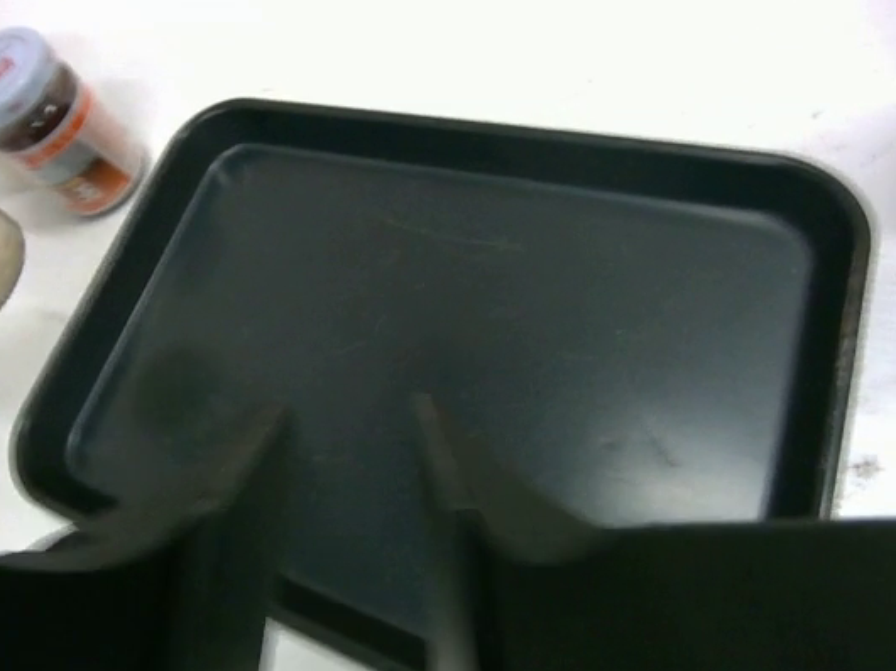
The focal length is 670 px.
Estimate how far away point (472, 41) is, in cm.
37.9
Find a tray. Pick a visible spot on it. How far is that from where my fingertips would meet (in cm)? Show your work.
Where the fingertips would meet: at (351, 411), depth ~ 14.9 cm
Tray: at (631, 310), depth ~ 28.6 cm
Forward = object depth - fingertip depth = 28.6 - 14.9 = 13.7 cm
Right of the fingertips ~ 11.6 cm
Down from the fingertips ~ -2.6 cm
Straight-line distance = sqrt(forward**2 + right**2 + down**2) = sqrt(13.7**2 + 11.6**2 + (-2.6)**2) = 18.1 cm
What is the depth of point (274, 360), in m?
0.329
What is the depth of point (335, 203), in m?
0.358
